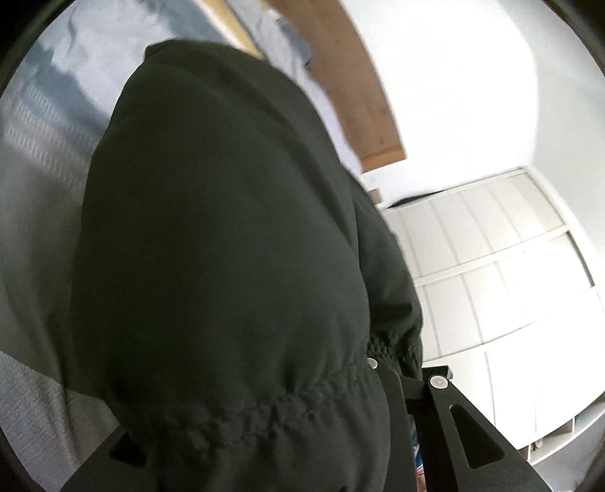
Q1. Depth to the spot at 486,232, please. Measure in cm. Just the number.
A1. 132.4

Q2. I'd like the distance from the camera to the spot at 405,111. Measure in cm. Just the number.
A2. 118.0

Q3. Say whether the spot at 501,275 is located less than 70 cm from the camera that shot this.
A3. no

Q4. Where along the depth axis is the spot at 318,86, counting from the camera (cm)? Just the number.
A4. 98.2

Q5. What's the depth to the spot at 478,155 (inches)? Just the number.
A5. 52.4

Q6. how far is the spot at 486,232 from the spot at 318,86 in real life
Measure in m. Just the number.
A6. 1.484

